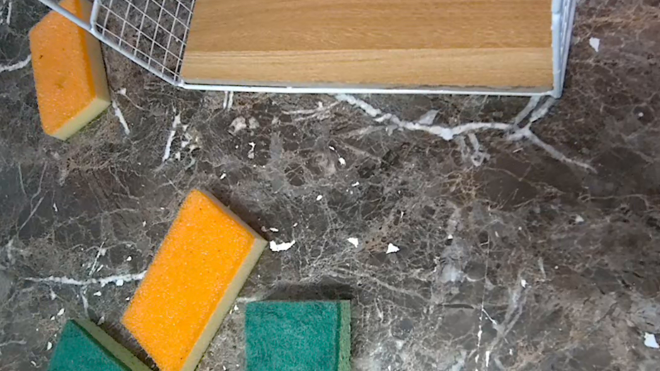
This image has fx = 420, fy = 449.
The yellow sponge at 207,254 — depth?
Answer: 310 millimeters
